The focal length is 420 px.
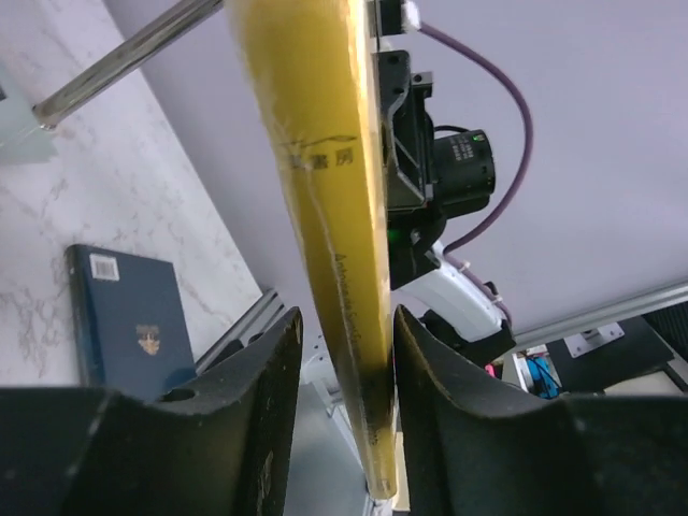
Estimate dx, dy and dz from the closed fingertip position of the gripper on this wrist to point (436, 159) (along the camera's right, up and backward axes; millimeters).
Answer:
(71, 99, -187)

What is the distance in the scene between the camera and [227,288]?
779 millimetres

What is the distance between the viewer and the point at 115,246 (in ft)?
1.897

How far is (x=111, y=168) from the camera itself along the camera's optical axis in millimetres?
627

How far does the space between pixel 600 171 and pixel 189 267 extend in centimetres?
72.7

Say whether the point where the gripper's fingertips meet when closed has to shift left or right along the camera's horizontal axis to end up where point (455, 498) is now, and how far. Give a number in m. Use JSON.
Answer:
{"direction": "right", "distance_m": 0.017}

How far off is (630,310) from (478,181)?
65.1 centimetres

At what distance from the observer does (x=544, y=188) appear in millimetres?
757

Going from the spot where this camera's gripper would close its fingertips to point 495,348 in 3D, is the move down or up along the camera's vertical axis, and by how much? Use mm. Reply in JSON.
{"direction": "down", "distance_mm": 95}

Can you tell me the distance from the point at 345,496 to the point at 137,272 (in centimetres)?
63.2

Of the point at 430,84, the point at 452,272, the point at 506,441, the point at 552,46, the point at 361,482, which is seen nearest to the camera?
the point at 506,441

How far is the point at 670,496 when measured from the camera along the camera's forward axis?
30mm

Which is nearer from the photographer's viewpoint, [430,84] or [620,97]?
[430,84]

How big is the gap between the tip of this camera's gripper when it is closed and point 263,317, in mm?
731

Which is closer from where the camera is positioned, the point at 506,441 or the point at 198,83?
the point at 506,441

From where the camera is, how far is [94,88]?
44.1 cm

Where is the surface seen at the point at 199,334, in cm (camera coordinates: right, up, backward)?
(-23.9, -11.9, -66.6)

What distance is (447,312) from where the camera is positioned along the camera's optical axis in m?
0.498

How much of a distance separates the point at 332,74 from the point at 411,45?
742 millimetres

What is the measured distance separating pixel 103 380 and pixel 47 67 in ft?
1.482

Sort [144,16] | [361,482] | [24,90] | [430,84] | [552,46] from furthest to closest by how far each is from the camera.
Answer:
[361,482] > [144,16] > [552,46] > [24,90] > [430,84]

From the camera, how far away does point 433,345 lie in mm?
104

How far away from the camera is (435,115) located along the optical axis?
744 mm

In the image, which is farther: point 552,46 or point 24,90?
point 552,46

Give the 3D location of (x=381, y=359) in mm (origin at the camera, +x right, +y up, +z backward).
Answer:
(8, -25, -106)

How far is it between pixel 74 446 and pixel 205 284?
28.79 inches

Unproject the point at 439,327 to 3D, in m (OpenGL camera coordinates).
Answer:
(0.121, -0.092, -0.575)
